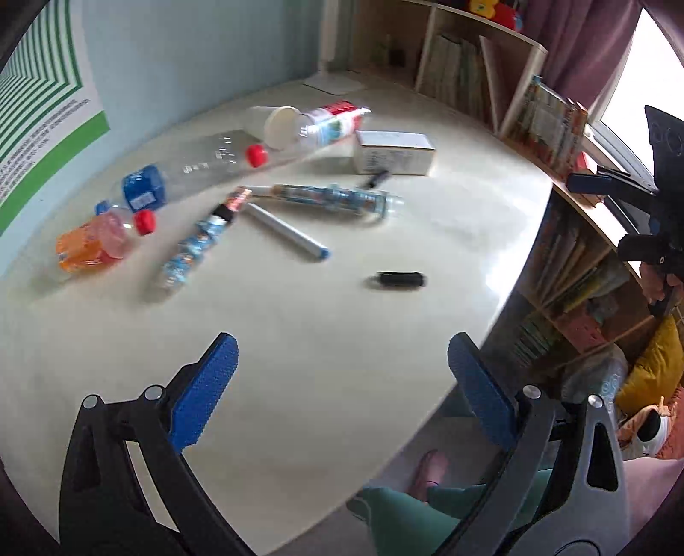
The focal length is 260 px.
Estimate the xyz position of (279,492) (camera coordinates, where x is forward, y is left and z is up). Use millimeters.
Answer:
(152, 52, -181)

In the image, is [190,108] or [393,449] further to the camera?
[190,108]

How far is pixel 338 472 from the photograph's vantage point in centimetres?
16.7

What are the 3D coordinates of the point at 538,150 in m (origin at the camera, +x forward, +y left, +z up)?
(0.489, -0.503, 0.308)

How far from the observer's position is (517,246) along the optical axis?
1.008ft

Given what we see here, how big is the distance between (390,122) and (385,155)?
0.605 feet

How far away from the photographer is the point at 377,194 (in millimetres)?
295

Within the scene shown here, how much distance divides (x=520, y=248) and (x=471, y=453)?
902 millimetres

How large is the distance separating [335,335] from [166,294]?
186 millimetres

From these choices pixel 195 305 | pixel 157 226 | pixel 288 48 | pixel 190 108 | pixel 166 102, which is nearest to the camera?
pixel 195 305

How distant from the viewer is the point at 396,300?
25.4 cm

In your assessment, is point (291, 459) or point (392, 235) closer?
point (291, 459)

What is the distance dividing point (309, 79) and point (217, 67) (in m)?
0.249

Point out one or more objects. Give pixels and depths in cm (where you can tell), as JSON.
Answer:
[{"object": "blue-labelled clear bottle", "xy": [171, 180]}, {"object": "white box", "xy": [393, 152], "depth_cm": 32.8}, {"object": "white marker", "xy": [287, 231], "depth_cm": 28.4}, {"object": "red-labelled bottle", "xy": [329, 124], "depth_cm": 34.4}, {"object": "white table", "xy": [299, 342], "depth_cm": 22.5}, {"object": "white cup", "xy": [278, 126], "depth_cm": 34.2}]

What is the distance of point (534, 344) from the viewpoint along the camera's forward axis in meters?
0.797

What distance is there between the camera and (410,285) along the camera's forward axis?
10.33 inches

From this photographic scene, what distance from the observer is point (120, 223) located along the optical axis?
227 mm

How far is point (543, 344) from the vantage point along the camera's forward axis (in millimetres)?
767
